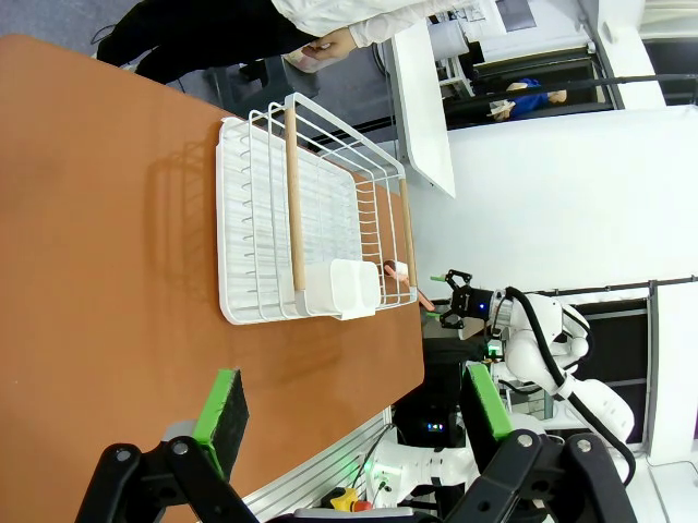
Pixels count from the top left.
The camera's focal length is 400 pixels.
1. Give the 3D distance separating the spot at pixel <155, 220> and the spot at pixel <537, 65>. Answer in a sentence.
From the spot at pixel <155, 220> to the spot at pixel <537, 65> it is 357.2 cm.
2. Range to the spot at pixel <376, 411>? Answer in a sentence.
From where the picture was taken, the spot at pixel <376, 411> is about 90.2 cm away.
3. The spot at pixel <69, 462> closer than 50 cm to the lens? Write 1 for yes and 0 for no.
1
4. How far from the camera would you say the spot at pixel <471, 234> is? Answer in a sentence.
Measured from the camera, the spot at pixel <471, 234> is 235.5 cm away.
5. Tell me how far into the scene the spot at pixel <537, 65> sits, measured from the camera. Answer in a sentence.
The camera is separated from the spot at pixel <537, 65> by 291.8 cm.
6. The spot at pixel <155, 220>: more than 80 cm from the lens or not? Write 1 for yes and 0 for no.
0
